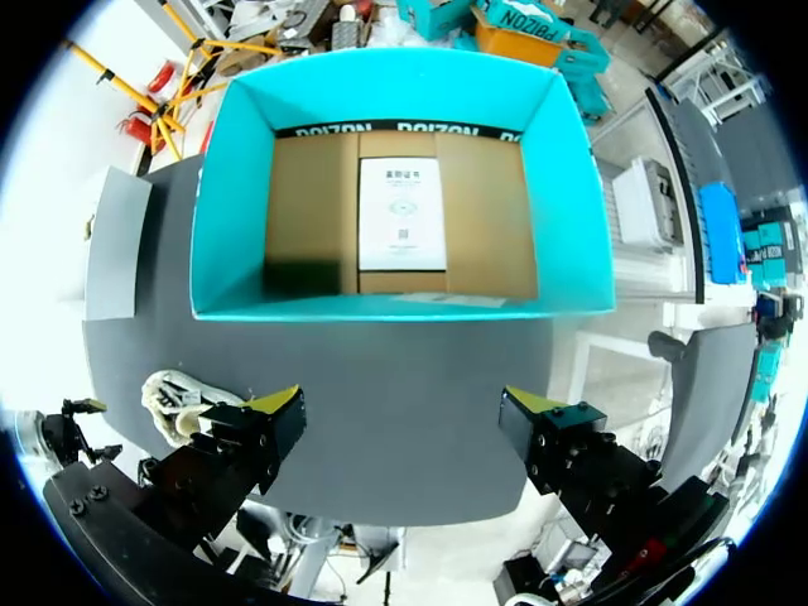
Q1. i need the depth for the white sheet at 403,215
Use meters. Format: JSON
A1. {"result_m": 0.344}

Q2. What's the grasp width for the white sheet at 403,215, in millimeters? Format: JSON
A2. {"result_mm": 110}

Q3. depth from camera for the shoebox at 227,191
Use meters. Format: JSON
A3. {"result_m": 0.235}

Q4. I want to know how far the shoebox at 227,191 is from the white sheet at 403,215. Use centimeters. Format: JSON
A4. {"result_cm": 22.6}

